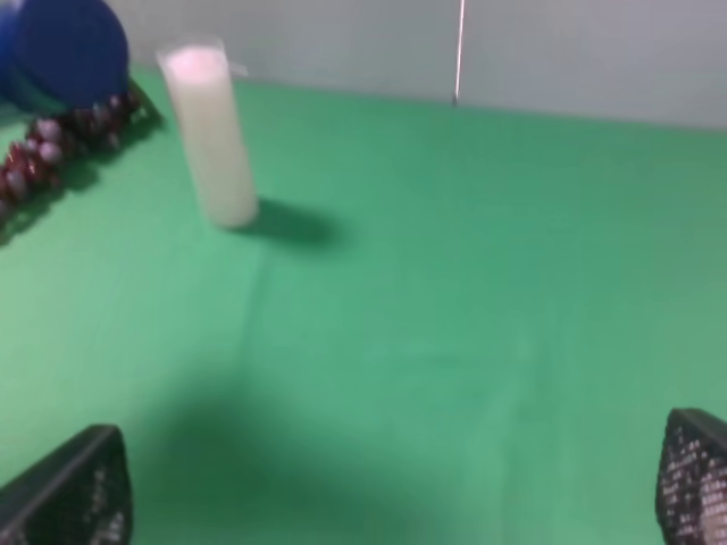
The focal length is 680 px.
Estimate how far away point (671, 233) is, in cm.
58.4
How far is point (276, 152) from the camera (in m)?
0.69
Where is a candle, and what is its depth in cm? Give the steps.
Pixel: (210, 135)
Edges: (182, 141), (241, 124)
Span in the image = √((241 − 182)² + (141 − 124)²) = 61 px
True span ≈ 5.0 cm
Distance from the camera = focal length × true span ÷ span in the image = 680 × 5.0 ÷ 61 = 55.7 cm
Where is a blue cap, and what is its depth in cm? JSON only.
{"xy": [63, 51], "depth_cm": 28.3}
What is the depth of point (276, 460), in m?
0.45
